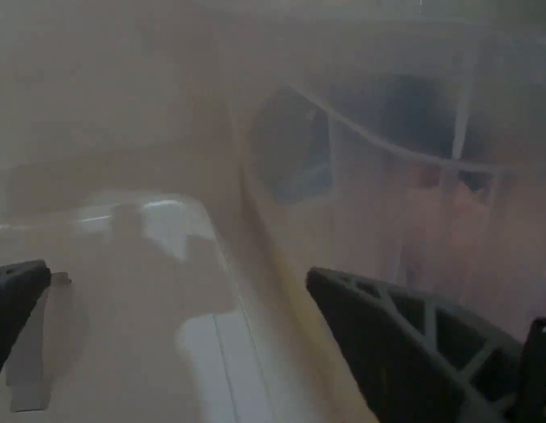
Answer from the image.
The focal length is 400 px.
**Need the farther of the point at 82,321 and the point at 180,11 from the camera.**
point at 180,11

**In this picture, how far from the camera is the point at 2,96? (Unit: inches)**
20.4

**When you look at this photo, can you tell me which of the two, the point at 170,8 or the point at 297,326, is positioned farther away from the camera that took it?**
point at 170,8

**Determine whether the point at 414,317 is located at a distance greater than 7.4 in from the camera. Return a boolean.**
False

